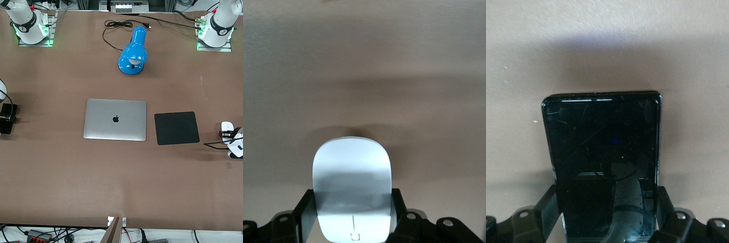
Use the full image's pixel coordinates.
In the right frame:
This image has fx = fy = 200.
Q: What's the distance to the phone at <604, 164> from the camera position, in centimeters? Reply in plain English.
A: The z-distance from the camera to the phone at <604, 164> is 12.7 centimeters.
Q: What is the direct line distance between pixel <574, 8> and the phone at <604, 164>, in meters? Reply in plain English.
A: The 3D distance between pixel <574, 8> and the phone at <604, 164> comes to 0.093 meters.
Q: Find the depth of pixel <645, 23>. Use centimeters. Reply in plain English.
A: Pixel <645, 23> lies at roughly 10.9 centimeters from the camera.
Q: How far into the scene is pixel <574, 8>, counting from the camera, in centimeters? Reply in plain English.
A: Pixel <574, 8> lies at roughly 10.8 centimeters from the camera.
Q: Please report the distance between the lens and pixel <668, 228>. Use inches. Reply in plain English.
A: Seen from the camera, pixel <668, 228> lies at a depth of 3.8 inches.
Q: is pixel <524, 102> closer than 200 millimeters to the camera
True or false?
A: True.
